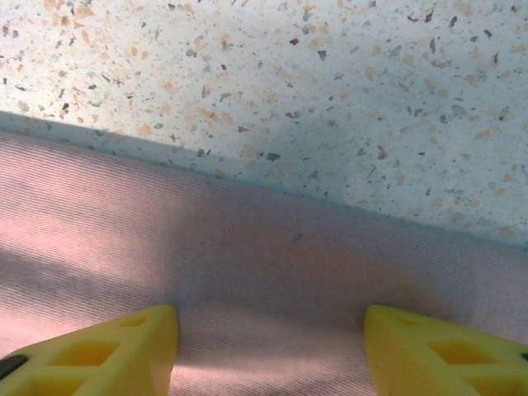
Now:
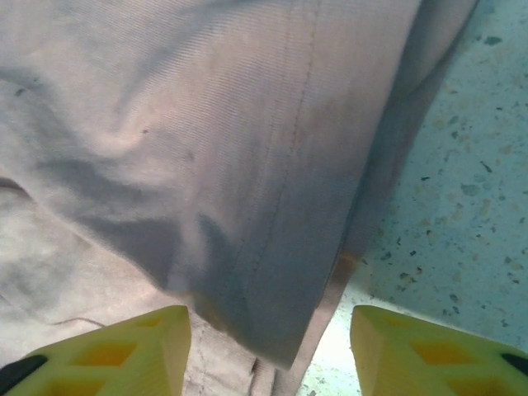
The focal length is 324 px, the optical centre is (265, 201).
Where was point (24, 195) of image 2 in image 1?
out of view
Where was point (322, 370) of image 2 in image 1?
out of view
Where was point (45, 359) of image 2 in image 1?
on the gripper
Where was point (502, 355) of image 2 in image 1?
on the gripper
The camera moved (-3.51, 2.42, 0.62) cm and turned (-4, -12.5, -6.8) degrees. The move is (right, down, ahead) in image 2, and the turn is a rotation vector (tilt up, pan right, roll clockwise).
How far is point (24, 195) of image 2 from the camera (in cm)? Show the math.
In image 1: out of view, so can't triangulate
Depth by eye ≈ 12.9 cm
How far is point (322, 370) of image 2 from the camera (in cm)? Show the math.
In image 1: out of view, so can't triangulate
Depth by eye ≈ 11.2 cm
